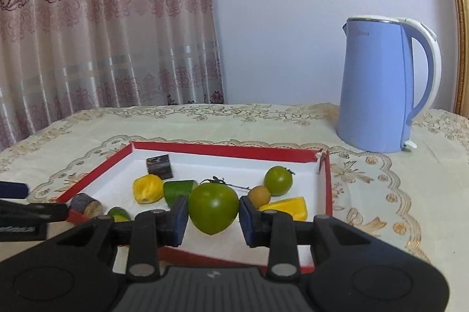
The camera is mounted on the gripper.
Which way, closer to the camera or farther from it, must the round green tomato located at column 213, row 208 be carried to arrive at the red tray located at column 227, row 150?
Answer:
farther
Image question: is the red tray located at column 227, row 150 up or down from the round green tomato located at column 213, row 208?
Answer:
up
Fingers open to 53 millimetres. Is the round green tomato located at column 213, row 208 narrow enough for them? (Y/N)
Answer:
Y
